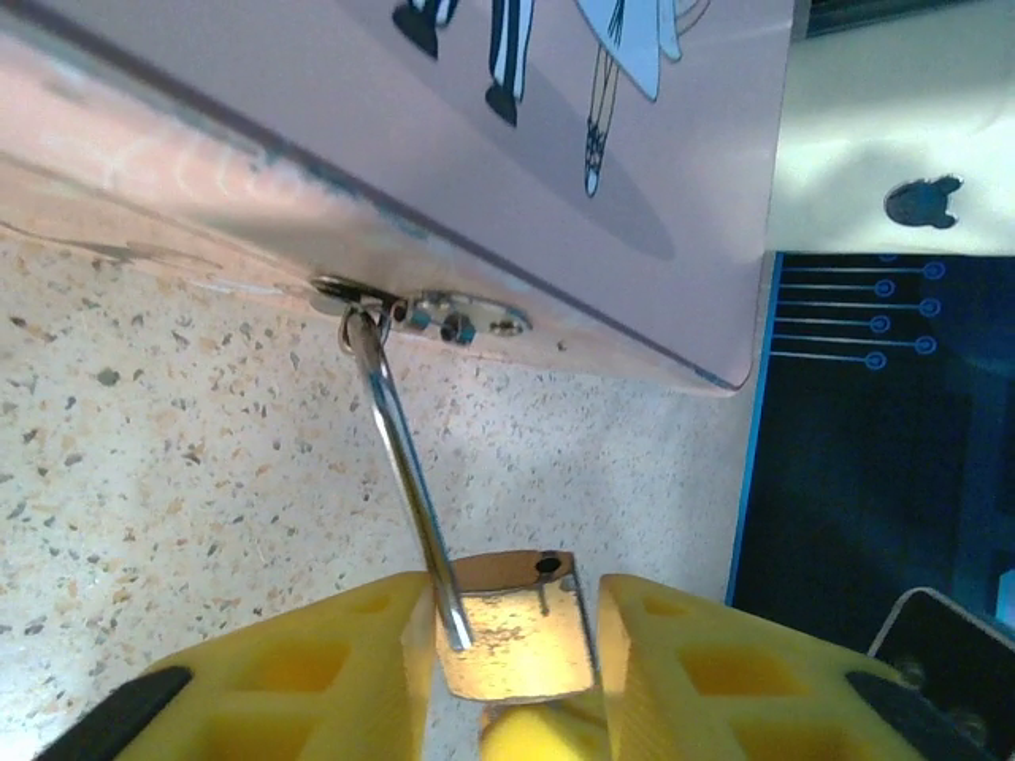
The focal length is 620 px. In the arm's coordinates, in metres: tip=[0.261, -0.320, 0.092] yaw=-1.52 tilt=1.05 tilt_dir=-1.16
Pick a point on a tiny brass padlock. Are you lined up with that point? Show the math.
Tiny brass padlock: at (530, 653)
Going straight down, the gripper lands at: (207, 502)
Error right in the image ≈ 0.014 m
Error up in the image ≈ -0.018 m
Image right, in the arm's axes = (cos(yaw), sin(yaw)) = (cos(-1.52), sin(-1.52)) = (0.051, -0.999)
Image up, in the arm's axes = (-sin(yaw), cos(yaw)) = (0.999, 0.051)
Move = error right × image right + error up × image up = 0.014 × (0.051, -0.999) + (-0.018) × (0.999, 0.051) = (-0.017, -0.015) m
New position = tip + move = (0.261, -0.320) + (-0.017, -0.015) = (0.244, -0.335) m
Length of the move = √((-0.017)² + (-0.015)²) = 0.023 m
Lined up (within 0.02 m)? 0.023 ≥ 0.02, so no
